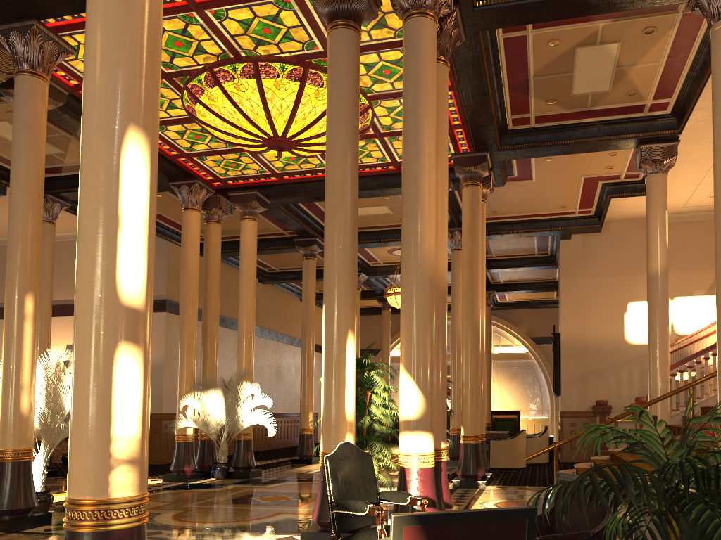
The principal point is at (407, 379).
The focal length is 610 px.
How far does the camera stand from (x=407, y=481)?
5959 millimetres

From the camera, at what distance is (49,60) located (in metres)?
7.40

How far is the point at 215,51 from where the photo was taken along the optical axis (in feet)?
27.0

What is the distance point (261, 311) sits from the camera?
71.0 ft

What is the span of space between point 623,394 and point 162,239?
12.8 m

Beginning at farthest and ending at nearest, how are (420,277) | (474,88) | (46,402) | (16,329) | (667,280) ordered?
1. (667,280)
2. (474,88)
3. (46,402)
4. (16,329)
5. (420,277)

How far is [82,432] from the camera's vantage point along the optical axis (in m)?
2.82

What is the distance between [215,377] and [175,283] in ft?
16.8

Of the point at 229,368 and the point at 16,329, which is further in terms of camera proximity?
the point at 229,368

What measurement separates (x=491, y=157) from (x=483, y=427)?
4.92 meters

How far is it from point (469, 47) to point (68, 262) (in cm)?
1370

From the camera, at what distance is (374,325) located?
95.3ft

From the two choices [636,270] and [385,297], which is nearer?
[636,270]

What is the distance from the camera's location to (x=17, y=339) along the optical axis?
7.07 meters

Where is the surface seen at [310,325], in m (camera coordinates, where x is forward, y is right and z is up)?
(15.96, -2.59, 1.40)

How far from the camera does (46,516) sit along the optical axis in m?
7.25

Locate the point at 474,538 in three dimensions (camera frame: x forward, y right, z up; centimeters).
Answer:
(250, 28, -65)

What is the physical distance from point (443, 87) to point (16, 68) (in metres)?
5.07

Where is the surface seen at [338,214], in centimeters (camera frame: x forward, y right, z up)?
(627, -75, 169)

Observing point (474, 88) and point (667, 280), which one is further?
point (667, 280)

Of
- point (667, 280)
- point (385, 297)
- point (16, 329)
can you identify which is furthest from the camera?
point (385, 297)

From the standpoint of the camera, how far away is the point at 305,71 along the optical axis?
8452 mm

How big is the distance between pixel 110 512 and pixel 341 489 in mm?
1908
